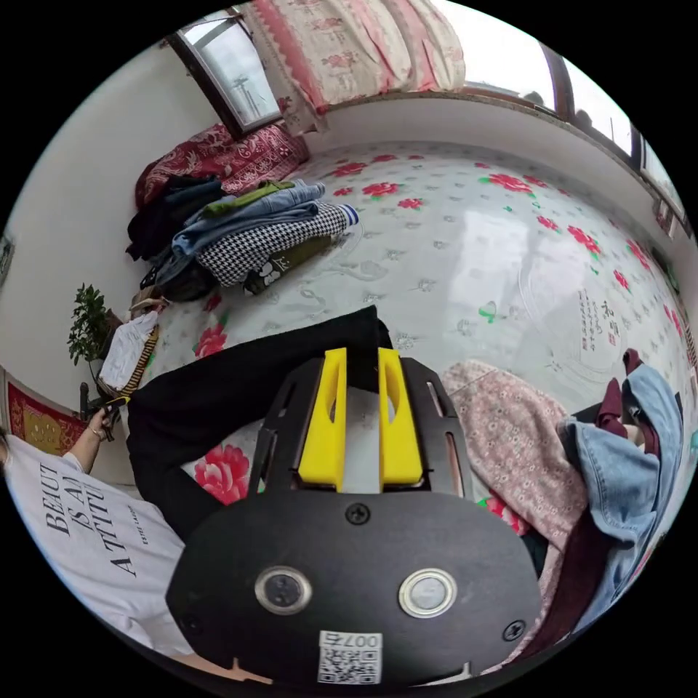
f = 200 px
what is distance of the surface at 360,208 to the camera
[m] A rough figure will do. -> Approx. 0.50 m.
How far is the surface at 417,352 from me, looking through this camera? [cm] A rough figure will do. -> Approx. 29 cm.
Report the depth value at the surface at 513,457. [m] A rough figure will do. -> Approx. 0.19 m.
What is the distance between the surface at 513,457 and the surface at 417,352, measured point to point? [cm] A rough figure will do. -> Approx. 20 cm.
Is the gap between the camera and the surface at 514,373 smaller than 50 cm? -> Yes.
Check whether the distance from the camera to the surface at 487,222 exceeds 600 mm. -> No.
